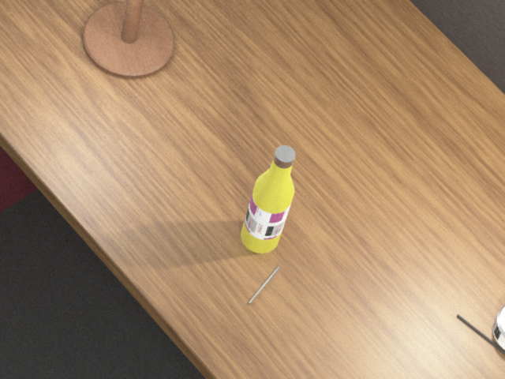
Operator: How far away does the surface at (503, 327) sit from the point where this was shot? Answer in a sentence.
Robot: Relative to the camera, the surface at (503, 327) sits at a depth of 10.3 feet.
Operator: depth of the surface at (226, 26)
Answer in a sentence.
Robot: Looking through the camera, the surface at (226, 26) is about 11.2 feet away.
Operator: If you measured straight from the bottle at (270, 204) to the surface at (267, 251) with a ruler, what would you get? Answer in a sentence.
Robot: The vector from the bottle at (270, 204) to the surface at (267, 251) has a length of 0.4 feet.
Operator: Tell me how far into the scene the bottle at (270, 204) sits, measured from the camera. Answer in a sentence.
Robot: The depth of the bottle at (270, 204) is 10.1 feet.
